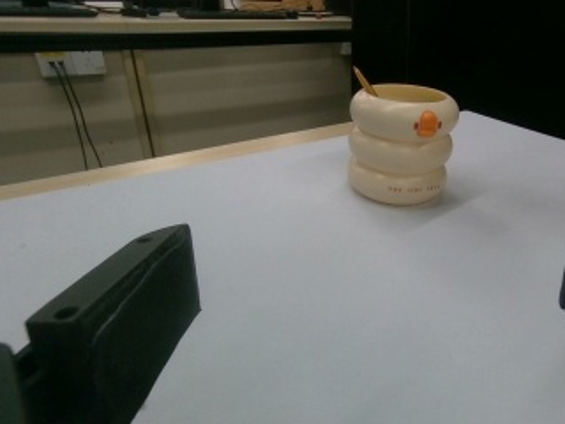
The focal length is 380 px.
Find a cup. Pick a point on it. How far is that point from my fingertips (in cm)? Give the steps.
Where the fingertips would meet: at (373, 238), depth ≈ 11.4 cm
Cup: at (405, 119), depth ≈ 32.8 cm
Ahead = object depth − fingertip depth = 32.8 − 11.4 = 21.4 cm
Right of the fingertips ≈ 4.6 cm
Down from the fingertips ≈ -8.8 cm
Total distance = √(ahead² + right² + down²) = √(21.4² + 4.6² + (-8.8)²) = 23.6 cm
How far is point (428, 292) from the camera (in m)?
0.268
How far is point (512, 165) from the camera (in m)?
0.482
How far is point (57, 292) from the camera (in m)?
0.251
